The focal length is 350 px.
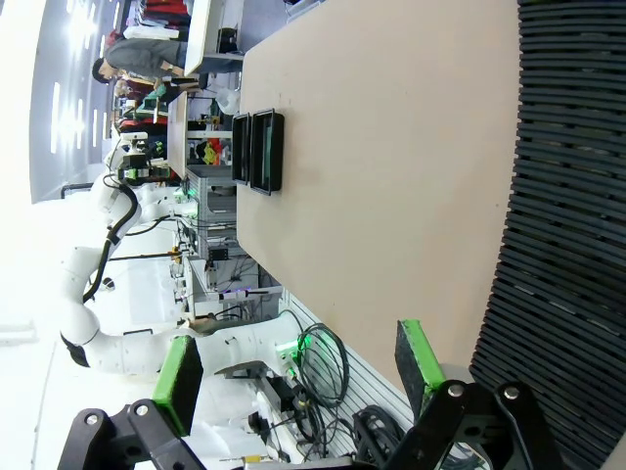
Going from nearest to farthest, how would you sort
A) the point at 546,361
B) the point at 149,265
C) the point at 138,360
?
the point at 546,361 < the point at 138,360 < the point at 149,265

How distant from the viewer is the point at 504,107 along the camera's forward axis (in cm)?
28.7

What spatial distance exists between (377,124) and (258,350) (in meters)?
0.769

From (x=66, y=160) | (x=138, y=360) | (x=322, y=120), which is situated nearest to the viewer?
(x=322, y=120)

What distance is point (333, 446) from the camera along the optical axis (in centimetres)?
93.1

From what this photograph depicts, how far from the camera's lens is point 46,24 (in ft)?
9.354

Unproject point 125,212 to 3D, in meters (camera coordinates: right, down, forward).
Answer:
(-0.528, -0.084, 0.895)

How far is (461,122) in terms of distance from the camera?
338 mm

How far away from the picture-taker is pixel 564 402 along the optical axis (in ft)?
0.732

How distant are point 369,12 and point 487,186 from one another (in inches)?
12.69

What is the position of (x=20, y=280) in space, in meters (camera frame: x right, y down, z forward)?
(-3.552, 0.454, 3.209)

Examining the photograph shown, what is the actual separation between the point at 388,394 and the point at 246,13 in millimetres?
4486

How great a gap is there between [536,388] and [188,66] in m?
2.321

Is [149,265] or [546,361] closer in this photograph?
[546,361]

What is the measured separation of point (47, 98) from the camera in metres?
3.478

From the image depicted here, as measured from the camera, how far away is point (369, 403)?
2.565 ft

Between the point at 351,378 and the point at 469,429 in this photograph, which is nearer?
the point at 469,429

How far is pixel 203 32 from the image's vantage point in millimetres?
1634

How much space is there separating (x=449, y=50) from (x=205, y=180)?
2361 mm

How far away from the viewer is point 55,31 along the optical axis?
320.7cm

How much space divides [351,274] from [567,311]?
13.87 inches

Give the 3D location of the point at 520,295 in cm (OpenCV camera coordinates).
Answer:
(18.0, 4.5, 27.0)

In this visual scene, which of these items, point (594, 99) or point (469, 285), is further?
point (469, 285)
